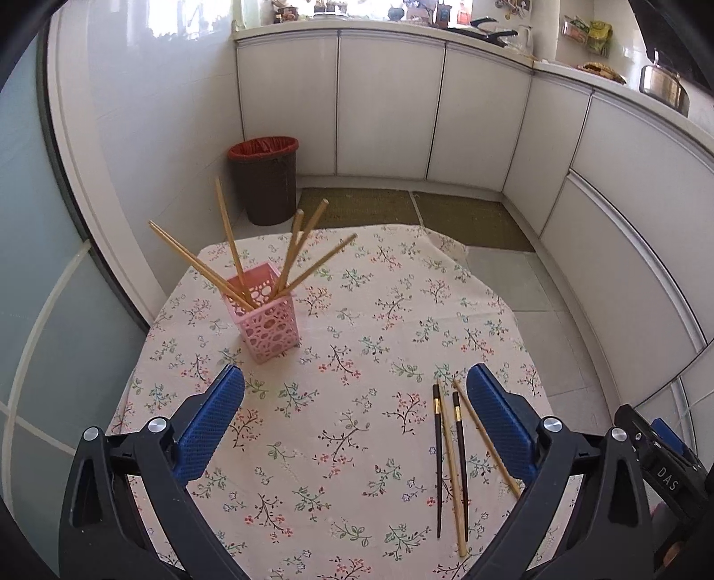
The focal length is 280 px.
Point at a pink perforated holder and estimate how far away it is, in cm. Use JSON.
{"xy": [267, 312], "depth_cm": 29.8}
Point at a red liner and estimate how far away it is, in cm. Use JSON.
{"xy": [262, 148], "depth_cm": 94.7}
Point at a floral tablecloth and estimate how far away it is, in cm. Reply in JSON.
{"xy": [357, 312], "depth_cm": 41.7}
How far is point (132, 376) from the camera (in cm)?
30.4
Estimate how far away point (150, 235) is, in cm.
51.0
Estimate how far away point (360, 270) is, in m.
0.470
